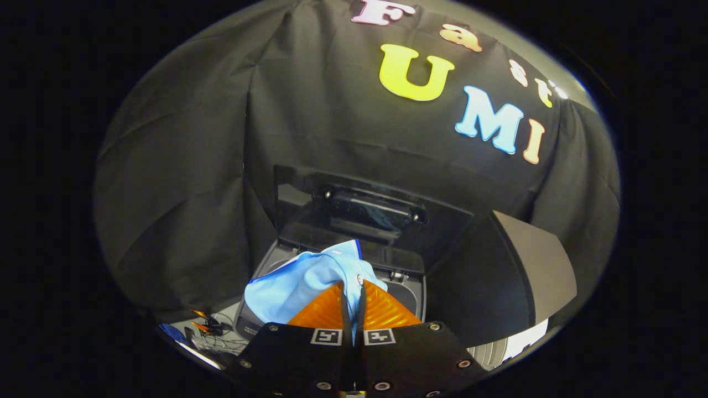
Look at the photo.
Input: If I drew a straight line from point (x=501, y=271) to the washing machine seen at (x=251, y=318), how long would it be? A rough figure will do.
Output: ~480 millimetres
Input: From where this photo was taken, how far away is the washing machine seen at (x=251, y=318)? A rough figure will do.
Output: ~235 millimetres
Input: Okay, how far behind point (x=468, y=321) does point (x=265, y=244) sit? A rough figure will do.
Output: ~660 millimetres
Input: Depth-wise, point (x=478, y=230) or point (x=265, y=175): which comes first?
Output: point (x=478, y=230)
Input: Depth of point (x=439, y=91) minus depth of point (x=397, y=208)? A rough figure will do.
Output: ~243 millimetres
Input: camera to point (x=501, y=271) distance pls
A rough figure will do.
Output: ~232 millimetres
